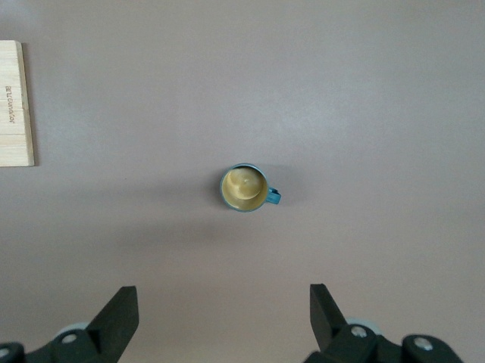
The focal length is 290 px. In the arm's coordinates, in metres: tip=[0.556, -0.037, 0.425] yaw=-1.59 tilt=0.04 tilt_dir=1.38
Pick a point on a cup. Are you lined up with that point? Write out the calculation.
Cup: pixel (246, 190)
Going straight down, the gripper lands at: (245, 188)
Offset right in the picture: about 0.001 m
Offset up in the picture: about -0.004 m
Picture right, in the arm's axes = (cos(yaw), sin(yaw)) = (cos(-1.59), sin(-1.59)) = (-0.019, -1.000)
Picture up, in the arm's axes = (-sin(yaw), cos(yaw)) = (1.000, -0.019)
Move = offset right * picture right + offset up * picture up = 0.001 * (-0.019, -1.000) + (-0.004) * (1.000, -0.019) = (-0.004, -0.001) m
Goal = tip + move = (0.556, -0.037) + (-0.004, -0.001) = (0.552, -0.038) m
Length of the move = sqrt((-0.004)^2 + (-0.001)^2) = 0.004 m
Lined up (within 0.02 m)? 0.004 < 0.02, so yes
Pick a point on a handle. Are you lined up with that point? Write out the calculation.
Handle: pixel (273, 198)
Going straight down, the gripper lands at: (245, 188)
Offset right in the picture: about 0.054 m
Offset up in the picture: about -0.016 m
Picture right, in the arm's axes = (cos(yaw), sin(yaw)) = (cos(-1.59), sin(-1.59)) = (-0.019, -1.000)
Picture up, in the arm's axes = (-sin(yaw), cos(yaw)) = (1.000, -0.019)
Move = offset right * picture right + offset up * picture up = 0.054 * (-0.019, -1.000) + (-0.016) * (1.000, -0.019) = (-0.017, -0.054) m
Goal = tip + move = (0.556, -0.037) + (-0.017, -0.054) = (0.539, -0.091) m
Length of the move = sqrt((-0.017)^2 + (-0.054)^2) = 0.057 m
Lined up (within 0.02 m)? 0.057 >= 0.02, so no
